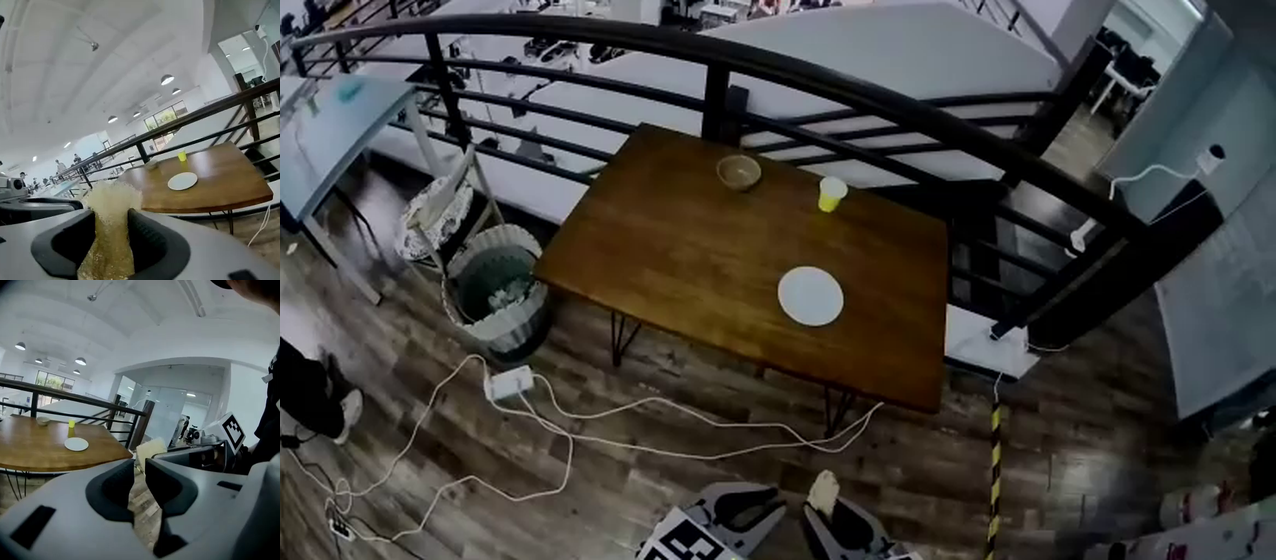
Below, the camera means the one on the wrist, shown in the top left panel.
Question: Is the surface at (108,186) set back farther from the camera than the plate @ (181,181)?
(A) No
(B) Yes
Answer: (A) No

Question: What's the camera's distance to the surface at (143,61)?
(A) 10.60 meters
(B) 3.83 meters
(C) 6.37 meters
Answer: (B) 3.83 meters

Question: i need the depth for the surface at (120,72)
(A) 7.02 meters
(B) 3.88 meters
Answer: (B) 3.88 meters

Question: Distance from the plate @ (181,181) to the surface at (143,61)?
(A) 4.59 meters
(B) 8.57 meters
Answer: (A) 4.59 meters

Question: Does the surface at (160,195) appear deeper in the image than the surface at (107,61)?
(A) No
(B) Yes
Answer: (A) No

